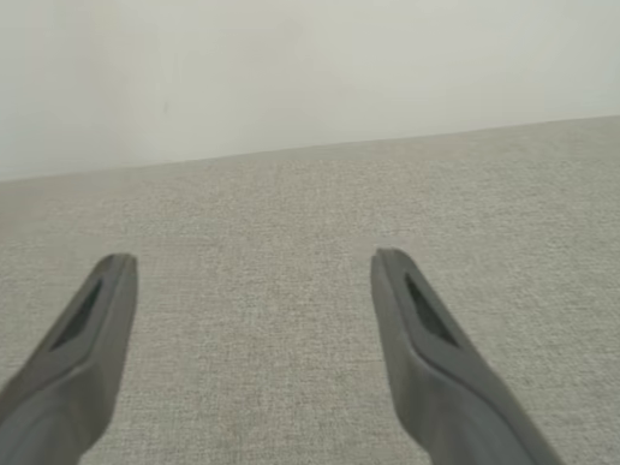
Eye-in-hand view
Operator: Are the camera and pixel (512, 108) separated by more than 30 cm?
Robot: Yes.
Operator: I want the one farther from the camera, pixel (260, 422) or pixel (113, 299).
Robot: It would be pixel (260, 422).
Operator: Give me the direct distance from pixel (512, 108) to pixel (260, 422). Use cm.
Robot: About 50.6 cm apart.
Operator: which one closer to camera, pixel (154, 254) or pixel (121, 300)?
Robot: Pixel (121, 300), I think.
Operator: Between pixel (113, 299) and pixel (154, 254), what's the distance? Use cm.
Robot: 23.6 cm
